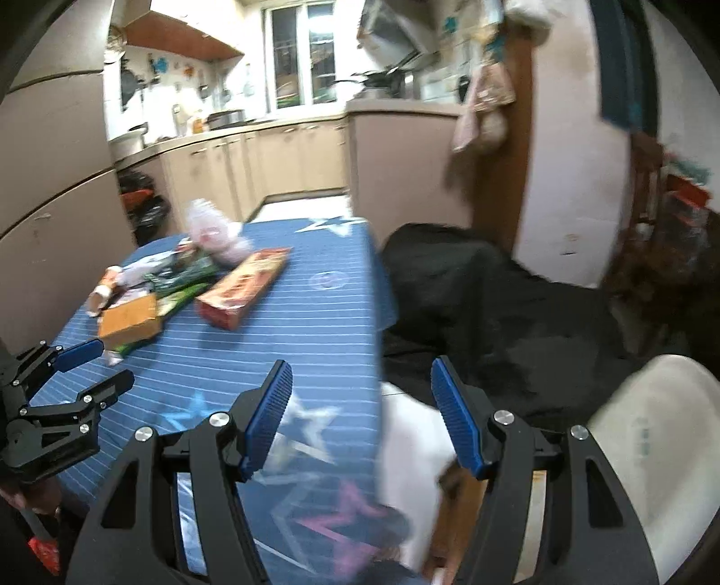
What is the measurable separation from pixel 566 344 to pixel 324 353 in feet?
2.379

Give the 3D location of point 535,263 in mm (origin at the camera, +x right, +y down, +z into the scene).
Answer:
(675, -133, 924)

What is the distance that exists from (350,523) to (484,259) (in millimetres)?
732

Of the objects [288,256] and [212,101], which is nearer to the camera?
[288,256]

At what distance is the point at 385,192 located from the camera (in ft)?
3.355

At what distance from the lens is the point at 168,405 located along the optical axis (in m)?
0.197

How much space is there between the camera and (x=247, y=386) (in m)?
0.221

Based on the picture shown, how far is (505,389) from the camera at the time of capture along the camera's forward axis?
24.22 inches

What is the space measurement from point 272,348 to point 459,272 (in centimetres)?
60.1

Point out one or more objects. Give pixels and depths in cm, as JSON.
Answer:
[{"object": "black trash bag", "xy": [486, 296], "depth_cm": 71.6}]

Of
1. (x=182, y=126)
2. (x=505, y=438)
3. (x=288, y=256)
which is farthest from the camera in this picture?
(x=182, y=126)

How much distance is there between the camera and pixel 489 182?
89.5 centimetres

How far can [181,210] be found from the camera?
101.1 cm

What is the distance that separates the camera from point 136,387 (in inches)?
8.20

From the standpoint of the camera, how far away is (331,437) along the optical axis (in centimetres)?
18.5

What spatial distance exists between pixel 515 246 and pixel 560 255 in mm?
264

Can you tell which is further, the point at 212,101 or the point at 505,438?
the point at 212,101

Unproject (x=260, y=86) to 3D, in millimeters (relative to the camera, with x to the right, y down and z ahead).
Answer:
(-1021, -2099, 2005)
